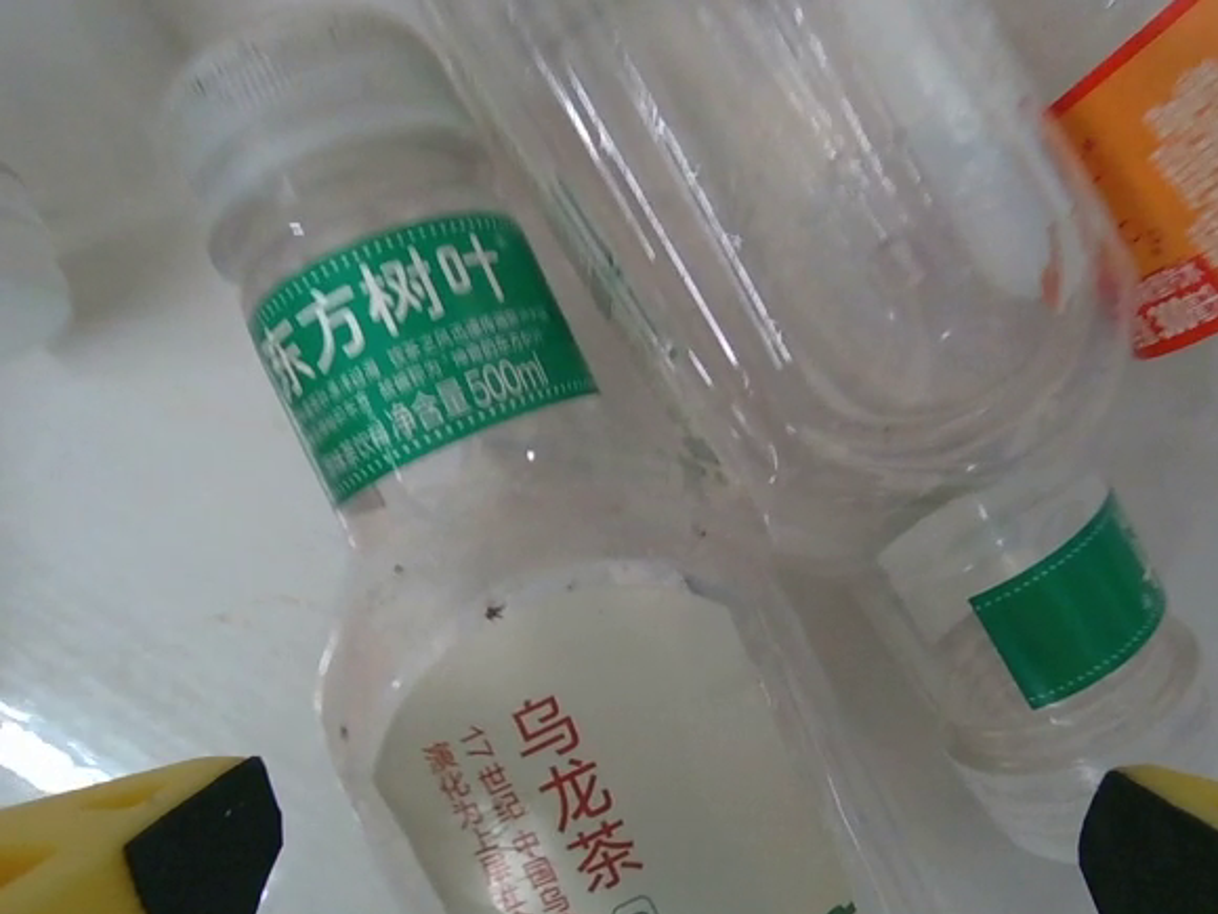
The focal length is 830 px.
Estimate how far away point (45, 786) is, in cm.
14.3
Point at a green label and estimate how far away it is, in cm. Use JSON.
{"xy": [416, 337], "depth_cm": 9.7}
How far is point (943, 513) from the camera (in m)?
0.109
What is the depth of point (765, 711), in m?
0.095
